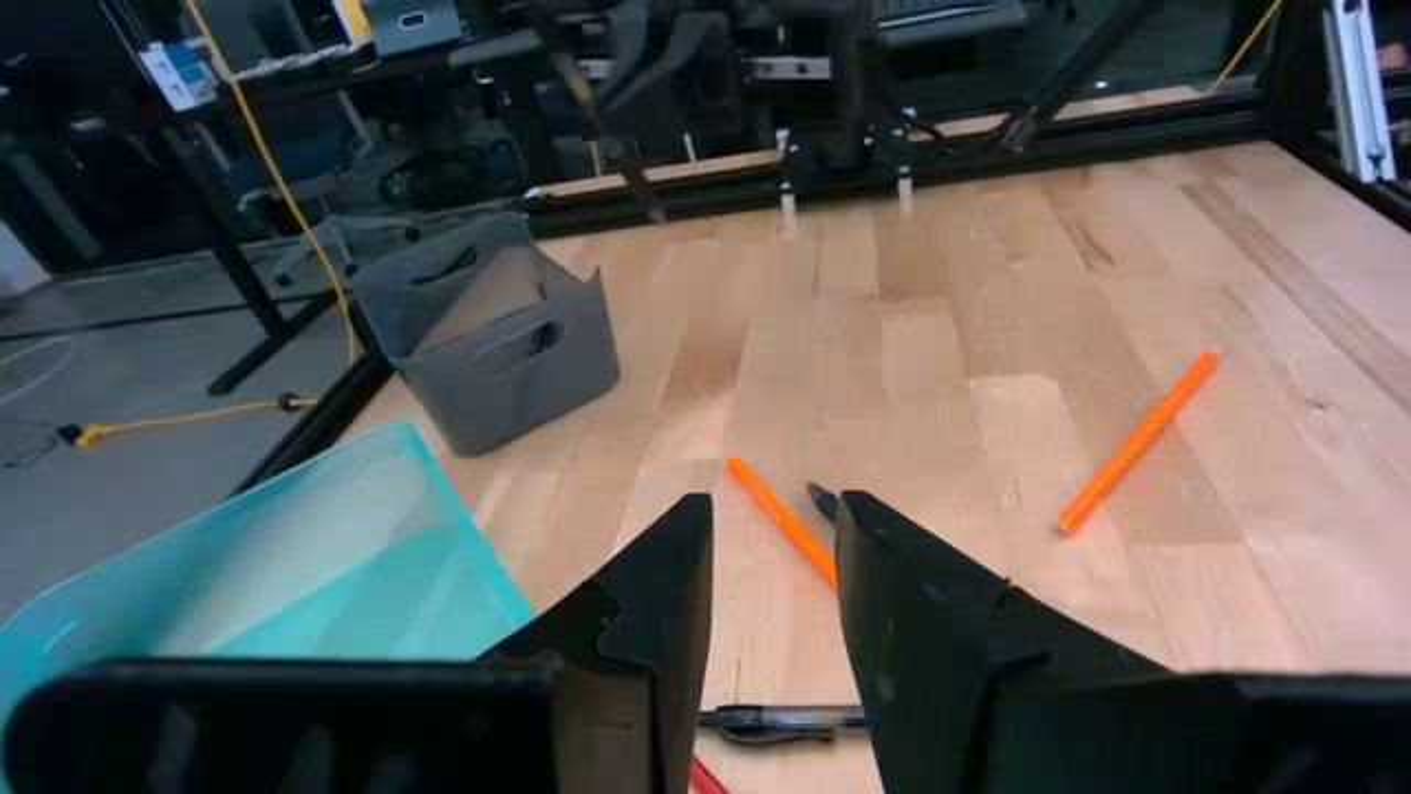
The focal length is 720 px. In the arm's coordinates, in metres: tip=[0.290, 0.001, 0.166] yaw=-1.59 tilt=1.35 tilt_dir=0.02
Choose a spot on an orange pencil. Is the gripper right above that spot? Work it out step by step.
Orange pencil: pixel (1202, 367)
Where the gripper would land: below the image
Gap right in the image: about 0.225 m
Gap up in the image: about 0.247 m
Image right, in the arm's axes = (cos(yaw), sin(yaw)) = (cos(-1.59), sin(-1.59)) = (-0.019, -1.000)
Image up, in the arm's axes = (-sin(yaw), cos(yaw)) = (1.000, -0.019)
Move = gap right * image right + gap up * image up = 0.225 * (-0.019, -1.000) + 0.247 * (1.000, -0.019) = (0.243, -0.230) m
Target = tip + move = (0.290, 0.001) + (0.243, -0.230) = (0.533, -0.229) m
Distance to move = sqrt(0.243^2 + (-0.230)^2) = 0.335 m
Lined up (within 0.02 m)? 0.335 >= 0.02, so no
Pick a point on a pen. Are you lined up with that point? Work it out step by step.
Pen: pixel (746, 724)
Where the gripper would land: below the image
Gap right in the image: about -0.031 m
Gap up in the image: about 0.079 m
Image right, in the arm's axes = (cos(yaw), sin(yaw)) = (cos(-1.59), sin(-1.59)) = (-0.019, -1.000)
Image up, in the arm's axes = (-sin(yaw), cos(yaw)) = (1.000, -0.019)
Move = gap right * image right + gap up * image up = -0.031 * (-0.019, -1.000) + 0.079 * (1.000, -0.019) = (0.080, 0.029) m
Target = tip + move = (0.290, 0.001) + (0.080, 0.029) = (0.370, 0.030) m
Distance to move = sqrt(0.080^2 + 0.029^2) = 0.085 m
Lined up (within 0.02 m)? 0.085 >= 0.02, so no
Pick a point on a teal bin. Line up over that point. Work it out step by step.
Teal bin: pixel (340, 565)
Where the gripper would land: below the image
Gap right in the image: about -0.255 m
Gap up in the image: about 0.202 m
Image right, in the arm's axes = (cos(yaw), sin(yaw)) = (cos(-1.59), sin(-1.59)) = (-0.019, -1.000)
Image up, in the arm's axes = (-sin(yaw), cos(yaw)) = (1.000, -0.019)
Move = gap right * image right + gap up * image up = -0.255 * (-0.019, -1.000) + 0.202 * (1.000, -0.019) = (0.207, 0.251) m
Target = tip + move = (0.290, 0.001) + (0.207, 0.251) = (0.497, 0.252) m
Distance to move = sqrt(0.207^2 + 0.251^2) = 0.325 m
Lined up to begin with (within 0.02 m)? 0.325 >= 0.02, so no
